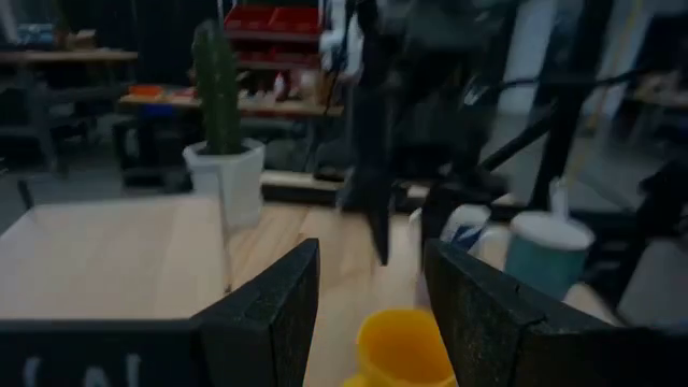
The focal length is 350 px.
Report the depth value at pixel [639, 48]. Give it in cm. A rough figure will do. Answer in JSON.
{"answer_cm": 394}
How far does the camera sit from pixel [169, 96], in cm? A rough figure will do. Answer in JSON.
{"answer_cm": 296}
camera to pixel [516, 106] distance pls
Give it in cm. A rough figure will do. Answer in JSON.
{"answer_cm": 436}
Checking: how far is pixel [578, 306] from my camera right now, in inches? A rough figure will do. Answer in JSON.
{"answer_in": 19}
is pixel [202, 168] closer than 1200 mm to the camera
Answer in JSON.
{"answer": true}
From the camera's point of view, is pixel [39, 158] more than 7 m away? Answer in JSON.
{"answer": false}
